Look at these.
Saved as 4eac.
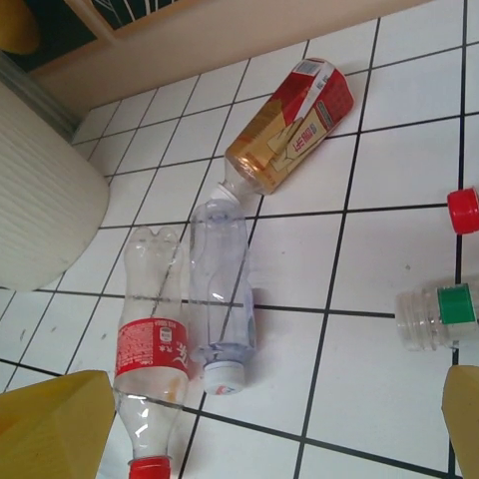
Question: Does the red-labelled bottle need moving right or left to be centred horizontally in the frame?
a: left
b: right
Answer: b

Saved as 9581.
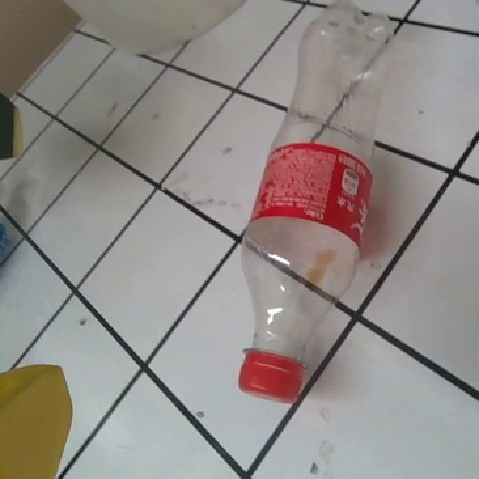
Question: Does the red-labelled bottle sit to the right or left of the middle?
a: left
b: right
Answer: b

